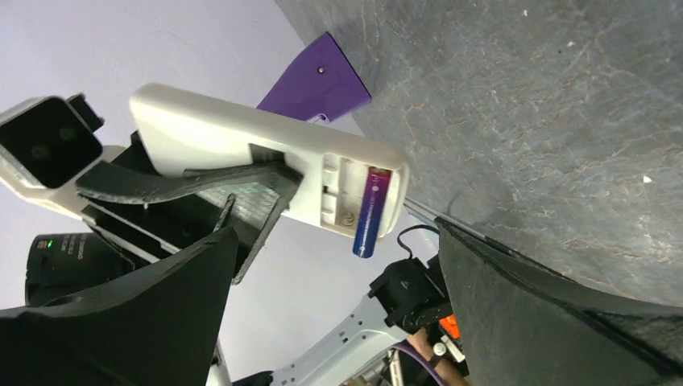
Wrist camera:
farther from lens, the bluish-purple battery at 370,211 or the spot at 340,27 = The spot at 340,27
